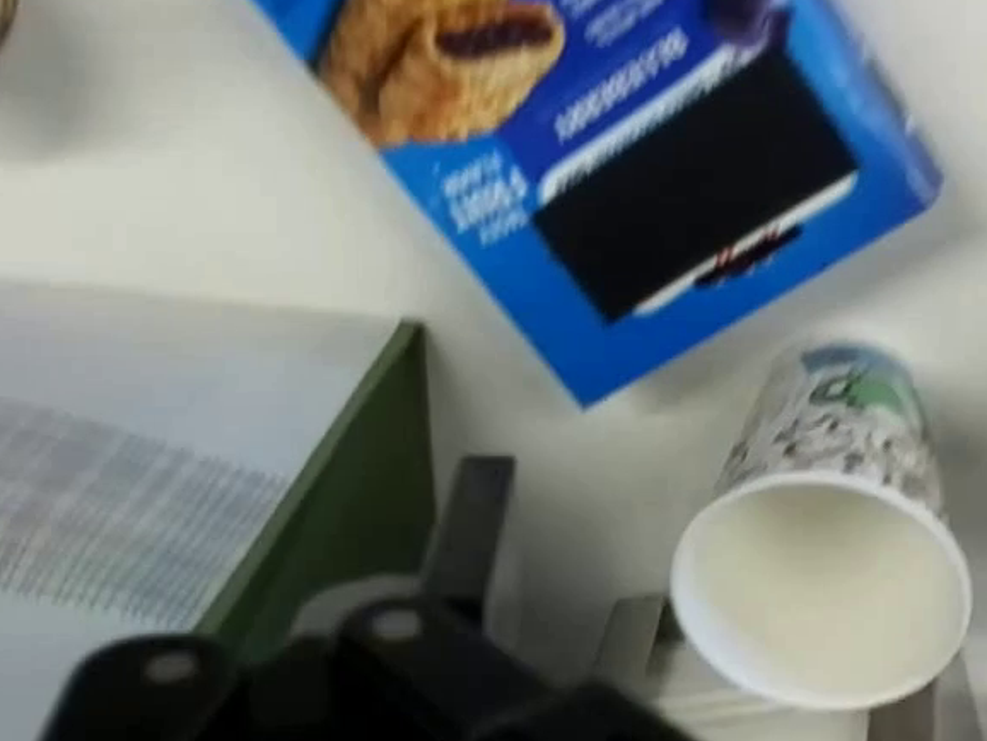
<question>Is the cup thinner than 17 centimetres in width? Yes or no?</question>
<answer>yes</answer>
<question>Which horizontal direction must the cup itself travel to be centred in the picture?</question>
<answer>left</answer>
